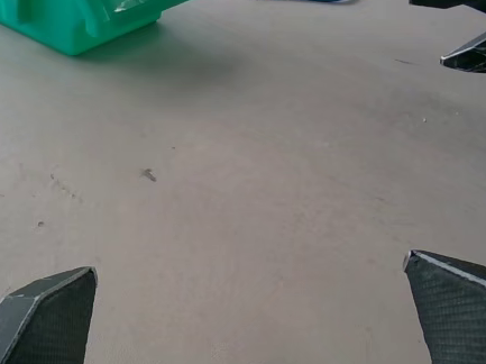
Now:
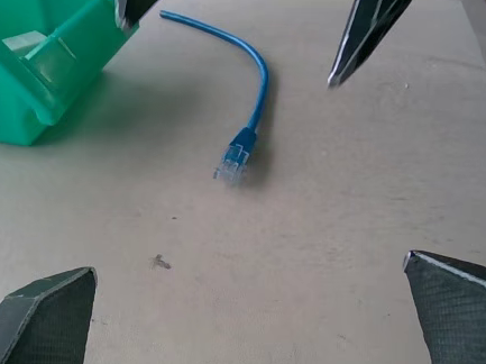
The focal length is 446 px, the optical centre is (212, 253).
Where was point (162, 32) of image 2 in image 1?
[225, 10]
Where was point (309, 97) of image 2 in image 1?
[333, 99]
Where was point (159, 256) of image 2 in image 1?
[149, 170]
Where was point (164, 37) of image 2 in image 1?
[224, 15]
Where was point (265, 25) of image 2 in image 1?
[320, 35]
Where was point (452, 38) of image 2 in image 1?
[484, 98]
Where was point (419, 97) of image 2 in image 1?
[432, 131]
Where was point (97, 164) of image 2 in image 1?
[124, 89]
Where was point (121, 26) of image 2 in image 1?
out of view
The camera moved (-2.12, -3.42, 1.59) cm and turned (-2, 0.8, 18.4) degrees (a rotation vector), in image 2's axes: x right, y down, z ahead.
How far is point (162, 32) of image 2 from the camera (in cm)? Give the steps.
Same point in image 1: (225, 10)
Lens distortion: small
Without the rotation = (225, 10) rotated by (2, -0.8, -18.4) degrees = (138, -1)
Parallax in y = -1 − 32 = -33 px
Pixels from centre = -1 − 253 = -254 px
Depth = (focal length × move down − pixels from centre × move ahead) / parallax = (446 × (-3.42) − (-254) × 1.59) / (-33) = (-1525.32 − (-403.86)) / (-33) = -1121.46 / (-33) = 34.0 cm
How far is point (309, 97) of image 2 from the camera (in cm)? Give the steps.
Same point in image 1: (333, 99)
Lens distortion: small
Without the rotation = (333, 99) rotated by (2, -0.8, -18.4) degrees = (270, 52)
Parallax in y = 52 − 97 = -45 px
Pixels from centre = 52 − 253 = -201 px
Depth = (focal length × move down − pixels from centre × move ahead) / parallax = (446 × (-3.42) − (-201) × 1.59) / (-45) = (-1525.32 − (-319.59)) / (-45) = -1205.73 / (-45) = 26.8 cm
